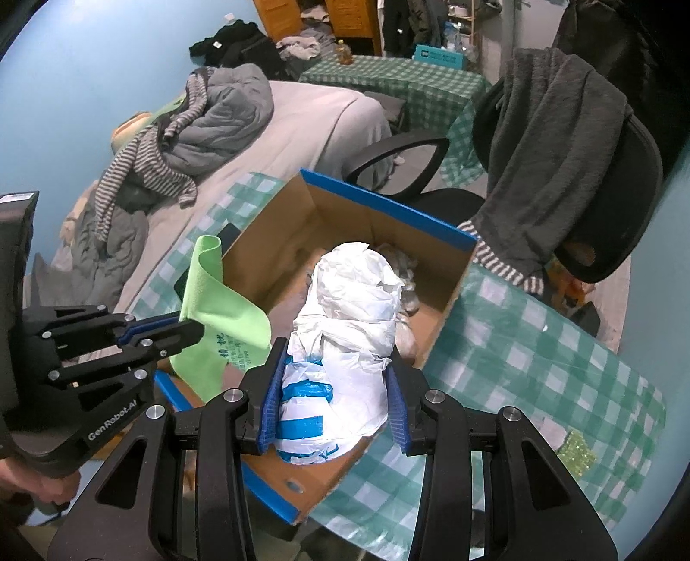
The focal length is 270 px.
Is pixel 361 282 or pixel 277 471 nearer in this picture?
pixel 361 282

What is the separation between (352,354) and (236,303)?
0.098 m

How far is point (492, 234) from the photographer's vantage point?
1.781 feet

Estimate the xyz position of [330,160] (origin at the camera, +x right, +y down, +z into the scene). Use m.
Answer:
(-0.013, -0.453, 0.944)

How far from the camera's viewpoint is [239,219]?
1.457ft

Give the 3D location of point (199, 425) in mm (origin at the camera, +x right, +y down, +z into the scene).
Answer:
(-39, 43, 62)

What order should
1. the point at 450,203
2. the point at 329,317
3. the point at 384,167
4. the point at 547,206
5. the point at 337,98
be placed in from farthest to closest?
the point at 384,167 > the point at 337,98 > the point at 450,203 > the point at 547,206 > the point at 329,317

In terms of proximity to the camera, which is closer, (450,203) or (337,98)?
(450,203)

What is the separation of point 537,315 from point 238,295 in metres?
0.344

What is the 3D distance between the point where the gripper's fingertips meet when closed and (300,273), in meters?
0.251

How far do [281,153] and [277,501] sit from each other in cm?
98.3

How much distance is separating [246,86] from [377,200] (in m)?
1.140

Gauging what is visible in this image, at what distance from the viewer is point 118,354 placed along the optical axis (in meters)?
0.105

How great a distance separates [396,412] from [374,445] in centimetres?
22.7

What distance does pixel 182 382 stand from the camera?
10.55 inches

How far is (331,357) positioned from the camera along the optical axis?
0.349 ft

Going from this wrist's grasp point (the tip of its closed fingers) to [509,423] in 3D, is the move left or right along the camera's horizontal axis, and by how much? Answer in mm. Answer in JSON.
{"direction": "right", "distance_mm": 52}

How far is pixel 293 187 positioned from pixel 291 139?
74.1 cm

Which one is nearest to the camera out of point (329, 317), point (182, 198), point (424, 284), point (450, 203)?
point (329, 317)

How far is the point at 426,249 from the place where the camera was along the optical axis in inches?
11.03

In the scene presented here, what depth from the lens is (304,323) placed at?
4.69 inches

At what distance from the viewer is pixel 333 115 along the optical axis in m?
0.925

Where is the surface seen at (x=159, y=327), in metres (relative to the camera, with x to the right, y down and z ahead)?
(-0.114, 0.031, 0.145)

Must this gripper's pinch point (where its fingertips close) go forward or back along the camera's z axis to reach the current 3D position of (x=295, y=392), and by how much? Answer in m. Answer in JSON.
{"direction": "back", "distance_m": 0.037}

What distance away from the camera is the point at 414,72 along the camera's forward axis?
116.2 centimetres

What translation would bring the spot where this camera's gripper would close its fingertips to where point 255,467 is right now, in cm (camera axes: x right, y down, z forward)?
(-7.8, 14.7, 7.6)

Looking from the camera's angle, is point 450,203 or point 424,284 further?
point 450,203
